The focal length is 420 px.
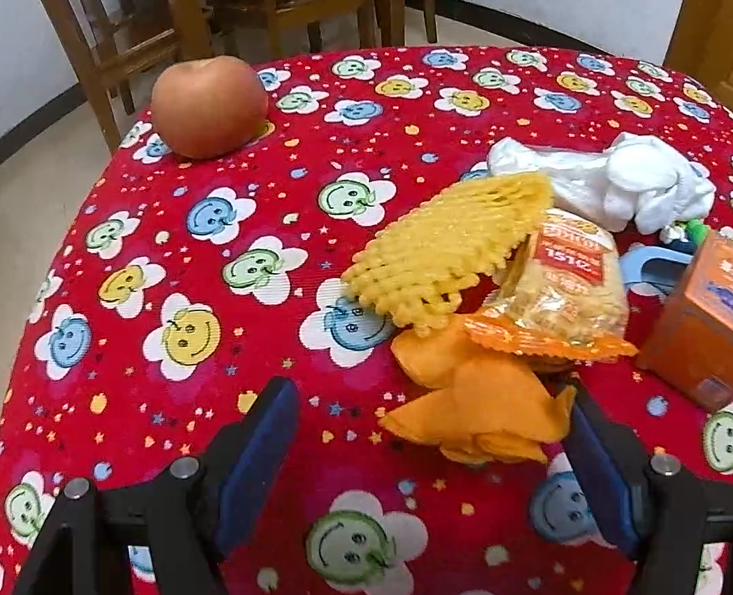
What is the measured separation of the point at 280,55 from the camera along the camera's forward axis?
977mm

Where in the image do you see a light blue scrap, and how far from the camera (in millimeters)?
[653,265], 154 millimeters

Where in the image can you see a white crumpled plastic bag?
[619,177]

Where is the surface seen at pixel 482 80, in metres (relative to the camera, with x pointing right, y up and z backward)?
(0.081, 0.160, -0.269)

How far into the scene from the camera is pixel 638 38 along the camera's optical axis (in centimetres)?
111.2

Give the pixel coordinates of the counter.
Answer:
[178, 204]

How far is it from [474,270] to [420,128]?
0.478ft

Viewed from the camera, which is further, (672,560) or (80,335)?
(80,335)

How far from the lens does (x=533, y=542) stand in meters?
0.109

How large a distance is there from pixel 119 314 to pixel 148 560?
0.111 m

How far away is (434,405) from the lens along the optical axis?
0.113 metres

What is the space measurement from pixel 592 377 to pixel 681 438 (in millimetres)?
45

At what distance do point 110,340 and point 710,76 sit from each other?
77.58 inches

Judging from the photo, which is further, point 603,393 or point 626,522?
point 603,393

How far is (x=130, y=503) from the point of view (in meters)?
0.069

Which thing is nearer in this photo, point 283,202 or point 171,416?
point 171,416

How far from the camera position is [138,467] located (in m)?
0.135

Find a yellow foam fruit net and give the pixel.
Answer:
[456,245]

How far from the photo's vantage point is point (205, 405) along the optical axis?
0.148m

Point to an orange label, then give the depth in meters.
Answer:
[565, 286], 0.114 meters

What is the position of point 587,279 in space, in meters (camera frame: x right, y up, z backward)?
(0.068, 0.005, -0.117)

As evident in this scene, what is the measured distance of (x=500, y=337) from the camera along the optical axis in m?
0.109

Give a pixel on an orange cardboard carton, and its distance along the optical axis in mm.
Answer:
(717, 326), 98 mm
